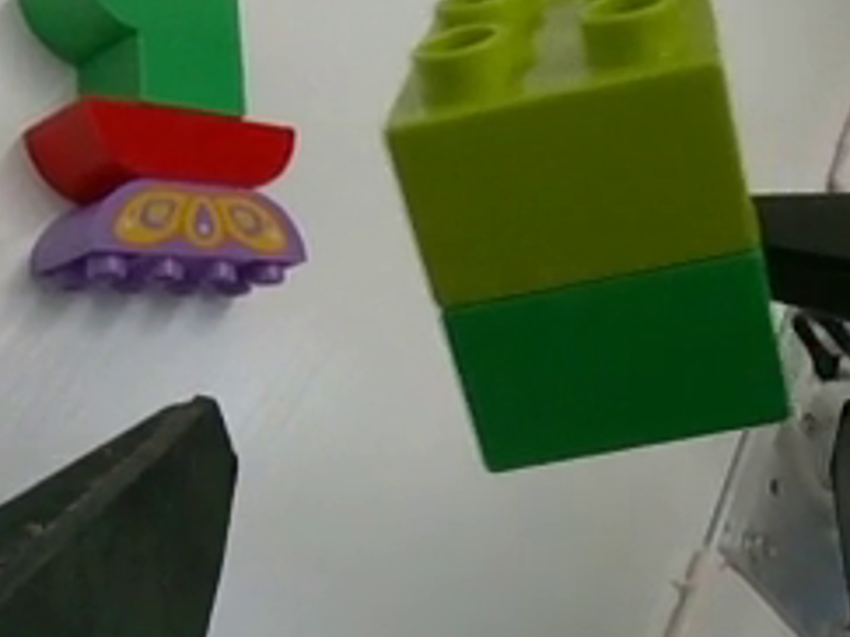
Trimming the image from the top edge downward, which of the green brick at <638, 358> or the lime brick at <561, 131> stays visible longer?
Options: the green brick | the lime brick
the green brick
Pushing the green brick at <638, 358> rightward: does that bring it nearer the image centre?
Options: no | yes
no
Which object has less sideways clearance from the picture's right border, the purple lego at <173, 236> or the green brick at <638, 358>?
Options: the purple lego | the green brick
the green brick
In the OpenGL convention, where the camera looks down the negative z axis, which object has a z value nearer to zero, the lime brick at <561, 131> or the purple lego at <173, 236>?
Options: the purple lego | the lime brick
the lime brick
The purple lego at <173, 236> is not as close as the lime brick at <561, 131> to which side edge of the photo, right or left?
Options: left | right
right
